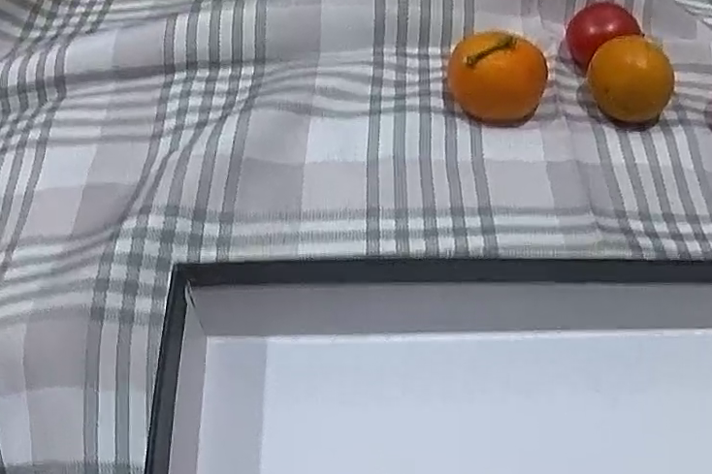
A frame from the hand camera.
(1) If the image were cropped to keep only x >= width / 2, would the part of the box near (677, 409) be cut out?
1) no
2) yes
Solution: 1) no
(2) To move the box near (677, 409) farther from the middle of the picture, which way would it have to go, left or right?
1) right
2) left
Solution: 1) right
